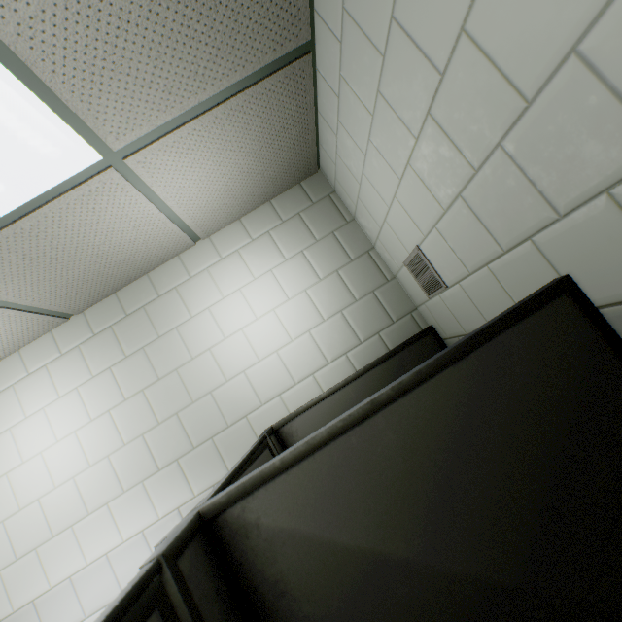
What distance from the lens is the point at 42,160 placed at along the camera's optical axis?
3.77 ft

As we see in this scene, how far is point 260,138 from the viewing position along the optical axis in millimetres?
1648

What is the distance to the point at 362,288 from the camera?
6.81 feet

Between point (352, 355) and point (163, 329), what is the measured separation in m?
1.27

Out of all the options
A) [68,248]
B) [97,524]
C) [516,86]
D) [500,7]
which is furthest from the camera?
[97,524]

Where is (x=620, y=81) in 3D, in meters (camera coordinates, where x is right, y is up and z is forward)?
(0.54, 0.40, 0.54)

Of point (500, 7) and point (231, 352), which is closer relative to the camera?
point (500, 7)

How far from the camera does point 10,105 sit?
3.15ft

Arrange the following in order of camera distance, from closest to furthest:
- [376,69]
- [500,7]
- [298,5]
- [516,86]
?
1. [500,7]
2. [516,86]
3. [376,69]
4. [298,5]

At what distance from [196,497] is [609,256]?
223 centimetres

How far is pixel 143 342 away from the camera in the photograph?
82.2 inches

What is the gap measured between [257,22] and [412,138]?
28.1 inches

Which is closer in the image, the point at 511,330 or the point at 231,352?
the point at 511,330

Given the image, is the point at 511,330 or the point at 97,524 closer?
the point at 511,330

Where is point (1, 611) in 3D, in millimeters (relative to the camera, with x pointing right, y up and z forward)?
(-1851, -1798, 1859)

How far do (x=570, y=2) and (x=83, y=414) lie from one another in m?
2.73

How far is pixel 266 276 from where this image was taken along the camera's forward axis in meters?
2.12

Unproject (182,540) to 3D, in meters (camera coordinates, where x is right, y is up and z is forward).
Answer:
(-0.28, -0.50, 0.67)

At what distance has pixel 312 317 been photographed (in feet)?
6.75

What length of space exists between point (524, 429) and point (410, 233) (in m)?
1.02

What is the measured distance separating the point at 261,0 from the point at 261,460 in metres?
1.86

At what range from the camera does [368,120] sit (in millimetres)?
1317

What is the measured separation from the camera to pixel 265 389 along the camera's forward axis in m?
2.00
